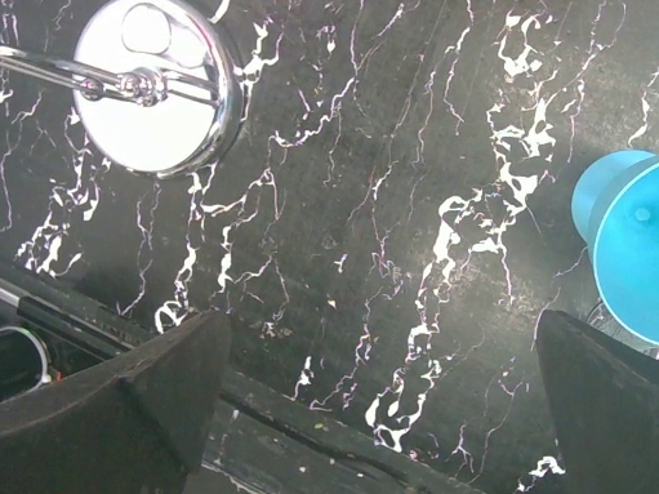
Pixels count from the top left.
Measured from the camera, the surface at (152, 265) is 507mm away.
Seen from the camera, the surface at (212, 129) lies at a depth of 444mm.
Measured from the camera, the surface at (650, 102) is 350mm away.
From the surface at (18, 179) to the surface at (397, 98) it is 359mm.
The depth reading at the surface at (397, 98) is 407mm.
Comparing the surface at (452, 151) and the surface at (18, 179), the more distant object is the surface at (18, 179).
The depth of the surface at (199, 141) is 448mm.
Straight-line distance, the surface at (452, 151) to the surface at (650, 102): 136mm.
